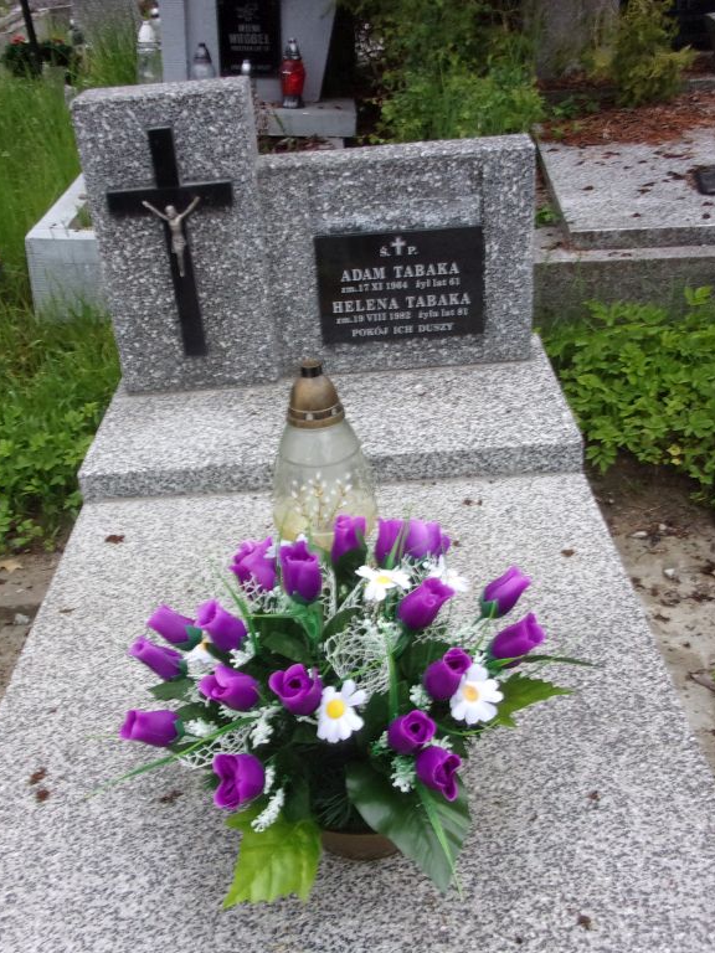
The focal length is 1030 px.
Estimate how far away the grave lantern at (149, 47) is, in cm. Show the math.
Endpoints: (146, 19), (150, 83)
Actual span ≈ 28.1 cm
Apparent span = √((150 − 146)² + (83 − 19)²) = 64 px
Distance from the camera = focal length × actual span / apparent span = 1030 × 28.1 / 64 = 452.2 cm
